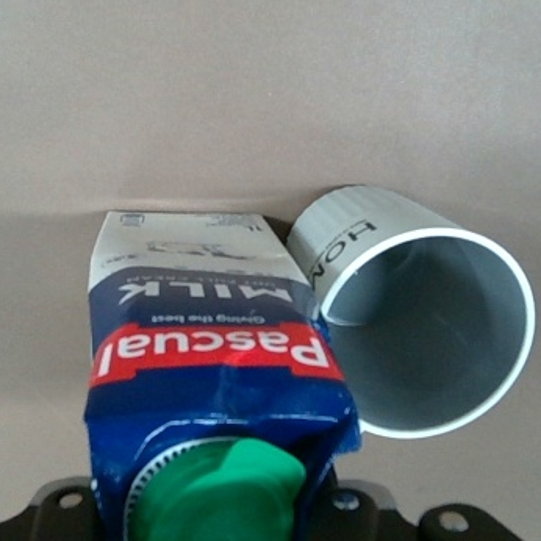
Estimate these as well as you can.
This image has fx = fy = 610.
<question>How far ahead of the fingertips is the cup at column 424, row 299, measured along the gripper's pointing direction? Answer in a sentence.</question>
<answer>The fingertips would come level with the cup at column 424, row 299 after a forward move of 11.1 cm.</answer>
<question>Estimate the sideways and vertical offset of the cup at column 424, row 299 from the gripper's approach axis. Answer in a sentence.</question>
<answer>The sideways and vertical offset from the gripper's axis to the cup at column 424, row 299 is 8.3 cm right and 2.9 cm up.</answer>
